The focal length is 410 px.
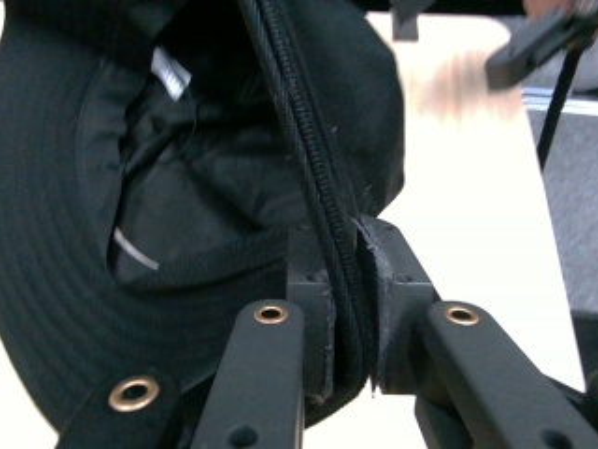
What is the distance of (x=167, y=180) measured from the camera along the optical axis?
0.250 meters

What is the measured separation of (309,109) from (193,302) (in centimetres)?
15.2

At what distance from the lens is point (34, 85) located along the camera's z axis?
261mm

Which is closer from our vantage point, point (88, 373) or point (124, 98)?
point (88, 373)

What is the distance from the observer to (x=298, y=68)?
82 mm

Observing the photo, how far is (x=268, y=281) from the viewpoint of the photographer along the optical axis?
0.212 meters

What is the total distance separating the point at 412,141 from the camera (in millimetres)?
267

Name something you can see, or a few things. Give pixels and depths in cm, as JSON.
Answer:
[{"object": "black hat", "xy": [96, 216], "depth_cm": 23.0}]

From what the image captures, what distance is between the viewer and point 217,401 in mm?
52

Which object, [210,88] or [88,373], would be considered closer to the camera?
[88,373]

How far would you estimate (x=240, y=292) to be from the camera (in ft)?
0.688

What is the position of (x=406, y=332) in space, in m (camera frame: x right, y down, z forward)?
(0.021, 0.021, 0.079)

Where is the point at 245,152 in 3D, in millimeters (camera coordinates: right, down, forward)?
(-34, -46, 258)

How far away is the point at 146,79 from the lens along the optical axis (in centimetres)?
27.1

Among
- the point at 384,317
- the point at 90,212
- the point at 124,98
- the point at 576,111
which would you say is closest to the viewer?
the point at 384,317

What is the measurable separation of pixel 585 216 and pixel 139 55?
112.2cm

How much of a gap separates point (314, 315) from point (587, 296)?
1.058 meters

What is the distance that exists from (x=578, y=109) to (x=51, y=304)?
146.4 centimetres
